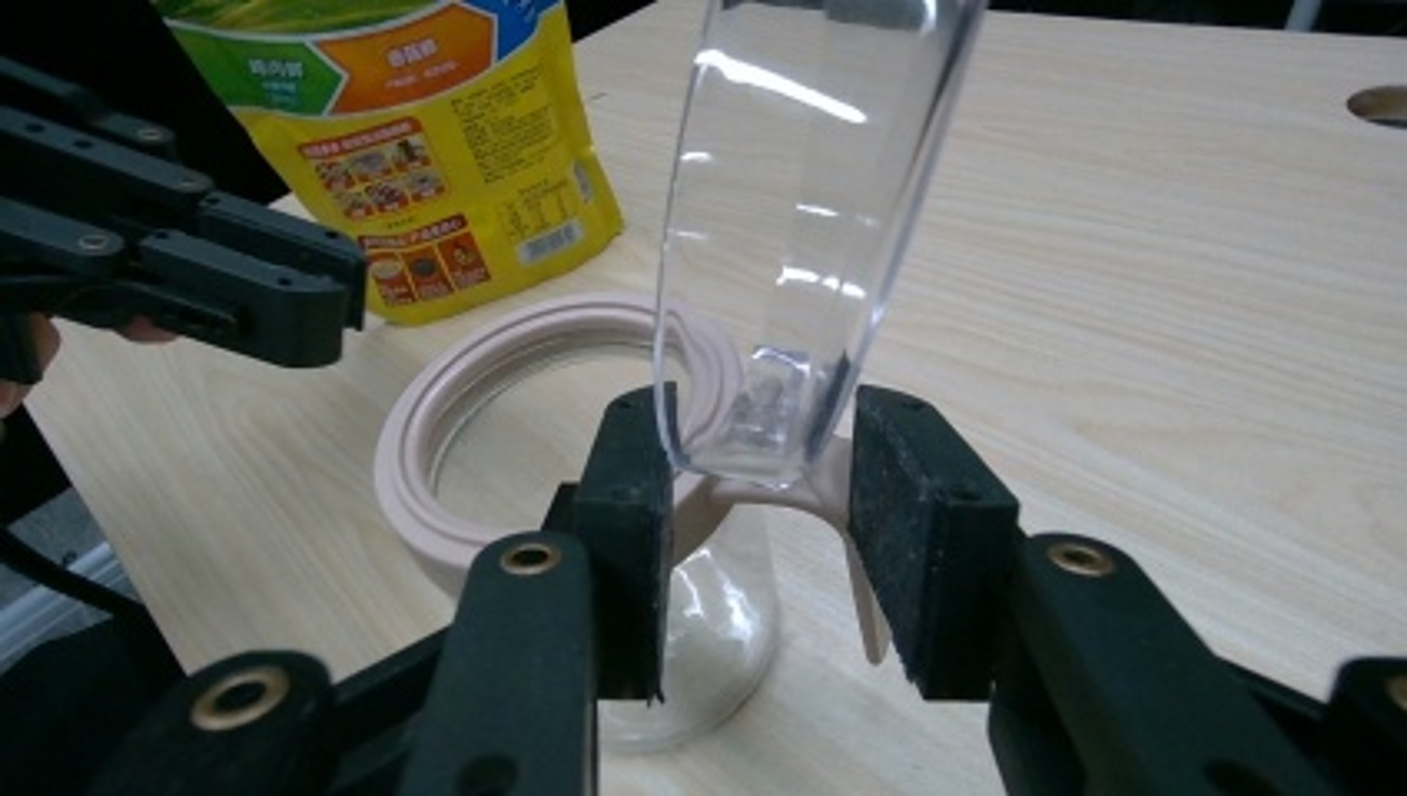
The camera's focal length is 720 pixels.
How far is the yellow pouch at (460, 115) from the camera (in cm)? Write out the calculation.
Real size ≈ 13.2 cm
Opposite edges: (272, 166), (577, 84)
Apparent size = sqrt((577 - 272)^2 + (166 - 84)^2) = 316 px
Distance = focal length * real size / apparent size = 720 * 13.2 / 316 = 30.1 cm
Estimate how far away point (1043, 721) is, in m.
0.069
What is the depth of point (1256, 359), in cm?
25.2
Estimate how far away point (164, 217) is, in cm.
17.0
